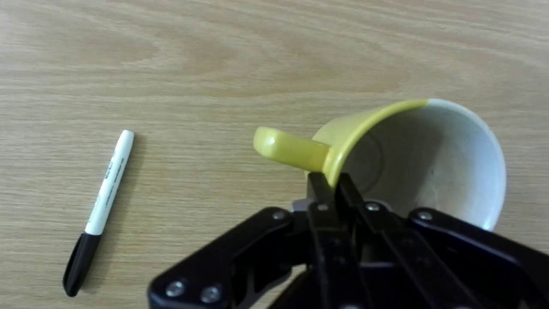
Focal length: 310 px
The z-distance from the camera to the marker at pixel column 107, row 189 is 25 cm.
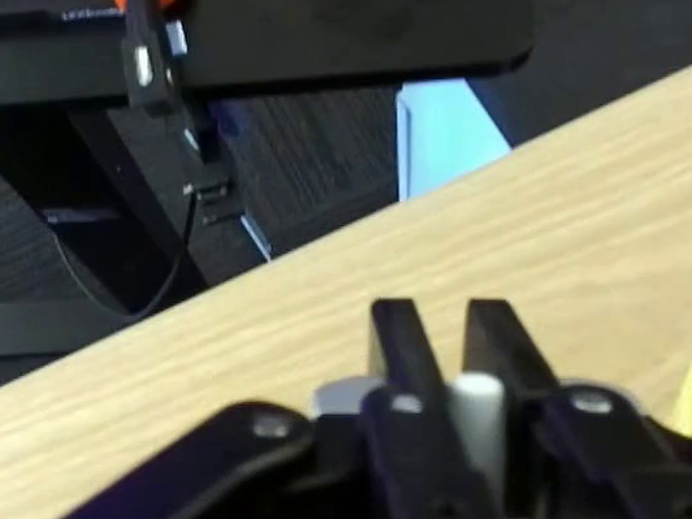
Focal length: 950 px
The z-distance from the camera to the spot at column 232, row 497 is 11 cm.
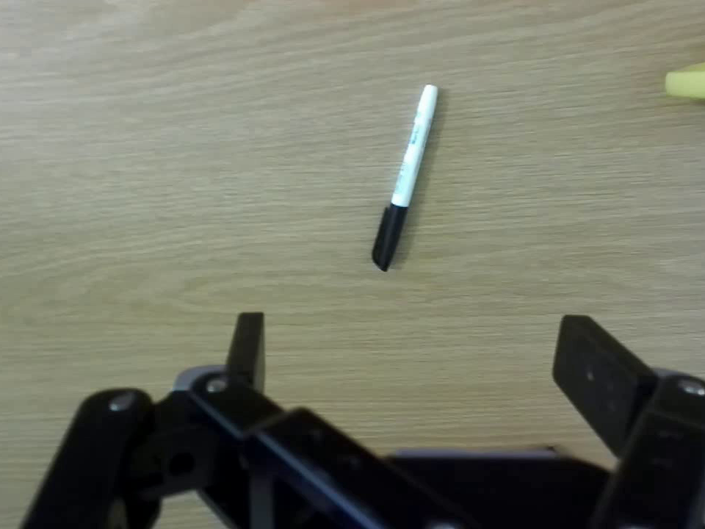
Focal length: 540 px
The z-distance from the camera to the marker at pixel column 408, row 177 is 40 cm.
